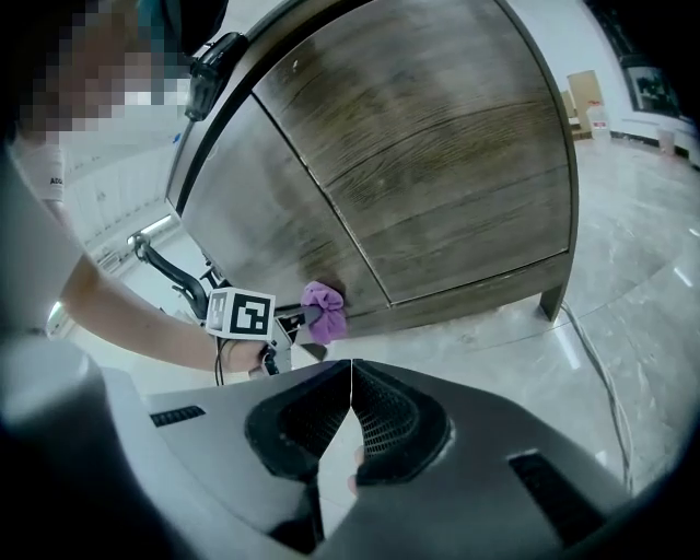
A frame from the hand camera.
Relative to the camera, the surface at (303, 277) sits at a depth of 13 in.
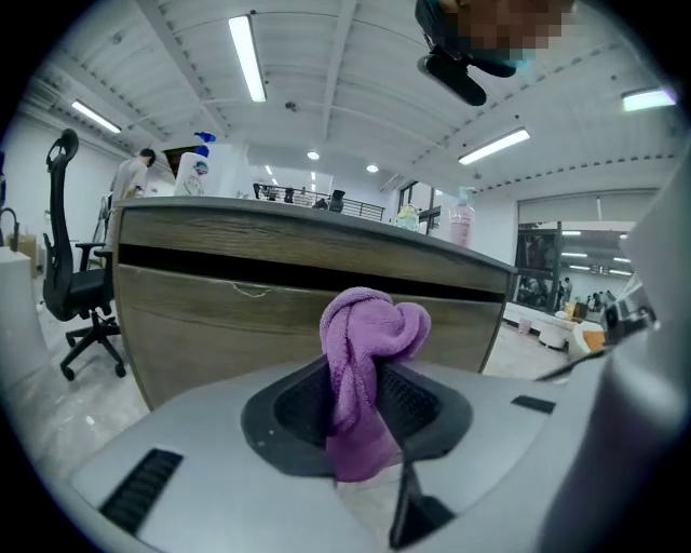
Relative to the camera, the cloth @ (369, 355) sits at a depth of 3 in.
